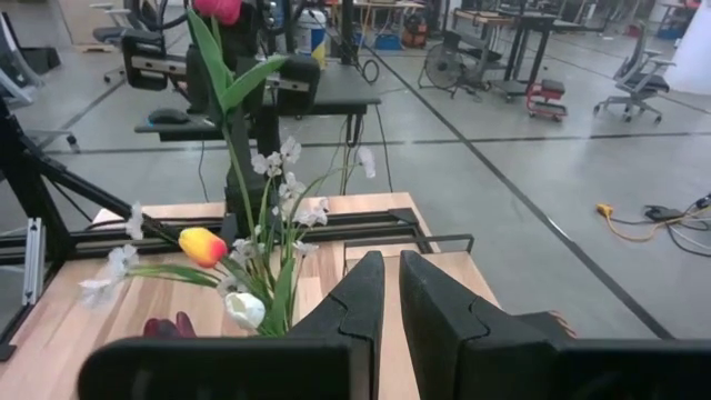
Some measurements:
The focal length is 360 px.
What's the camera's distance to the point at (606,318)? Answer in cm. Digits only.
174.0
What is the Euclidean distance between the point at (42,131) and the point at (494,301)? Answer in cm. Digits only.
396.6
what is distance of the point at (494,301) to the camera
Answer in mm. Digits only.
493
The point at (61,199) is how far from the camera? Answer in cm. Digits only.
74.8
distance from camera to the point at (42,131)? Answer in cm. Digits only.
308.7
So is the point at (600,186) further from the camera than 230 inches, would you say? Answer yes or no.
no
